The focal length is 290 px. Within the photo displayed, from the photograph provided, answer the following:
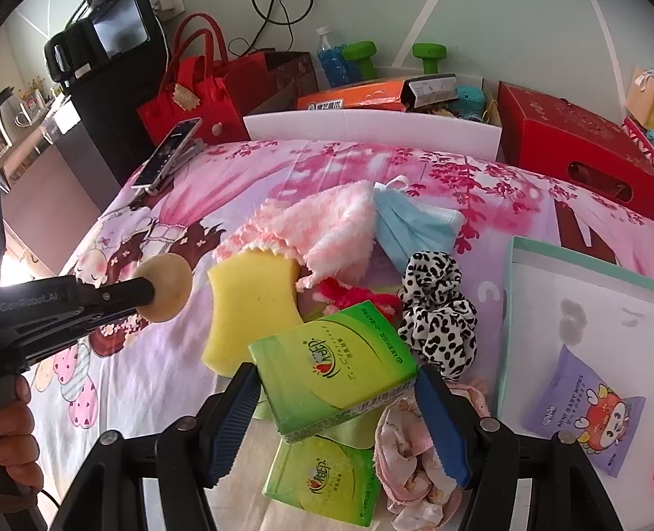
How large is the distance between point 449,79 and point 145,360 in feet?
1.857

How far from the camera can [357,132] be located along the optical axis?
15.07 inches

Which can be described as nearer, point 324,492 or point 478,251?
point 324,492

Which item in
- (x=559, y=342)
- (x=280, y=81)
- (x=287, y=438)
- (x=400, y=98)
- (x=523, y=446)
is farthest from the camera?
(x=280, y=81)

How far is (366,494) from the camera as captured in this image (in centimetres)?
11.3

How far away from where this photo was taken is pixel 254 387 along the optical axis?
10.5 cm

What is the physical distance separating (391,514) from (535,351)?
148 mm

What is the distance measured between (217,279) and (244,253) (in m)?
0.029

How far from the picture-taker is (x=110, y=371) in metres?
0.208

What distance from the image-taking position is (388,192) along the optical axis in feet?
0.701

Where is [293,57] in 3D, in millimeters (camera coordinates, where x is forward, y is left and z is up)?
(514, 76, 471)

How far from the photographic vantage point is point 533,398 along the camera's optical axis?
13.9 cm

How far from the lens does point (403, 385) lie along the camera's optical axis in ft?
0.349

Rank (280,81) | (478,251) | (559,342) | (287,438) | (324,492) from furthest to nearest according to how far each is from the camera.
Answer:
(280,81)
(478,251)
(559,342)
(324,492)
(287,438)

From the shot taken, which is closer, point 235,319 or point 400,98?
point 235,319

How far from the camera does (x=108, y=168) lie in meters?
0.498

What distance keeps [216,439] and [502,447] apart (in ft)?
0.269

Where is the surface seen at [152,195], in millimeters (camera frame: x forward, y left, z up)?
(388, 280, 119)

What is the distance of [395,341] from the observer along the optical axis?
0.385ft

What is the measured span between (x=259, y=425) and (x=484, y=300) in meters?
0.189

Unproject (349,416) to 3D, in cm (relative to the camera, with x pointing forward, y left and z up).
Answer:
(10.3, -0.9, -6.1)

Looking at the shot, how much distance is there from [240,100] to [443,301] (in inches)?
17.99

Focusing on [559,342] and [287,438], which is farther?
[559,342]
